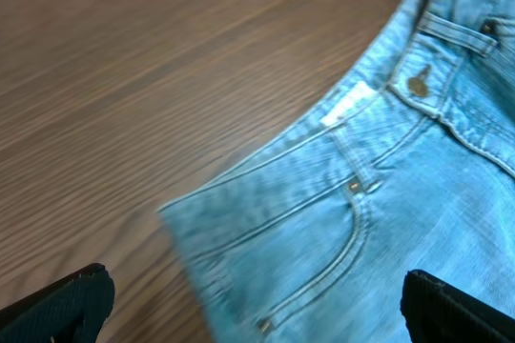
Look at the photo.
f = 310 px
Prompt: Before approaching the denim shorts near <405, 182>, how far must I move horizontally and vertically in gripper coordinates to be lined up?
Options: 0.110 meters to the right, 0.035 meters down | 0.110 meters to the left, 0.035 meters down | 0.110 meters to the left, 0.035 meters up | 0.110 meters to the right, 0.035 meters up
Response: 0.110 meters to the right, 0.035 meters down

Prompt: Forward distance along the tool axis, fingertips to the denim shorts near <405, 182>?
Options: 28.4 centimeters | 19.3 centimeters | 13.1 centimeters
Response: 13.1 centimeters

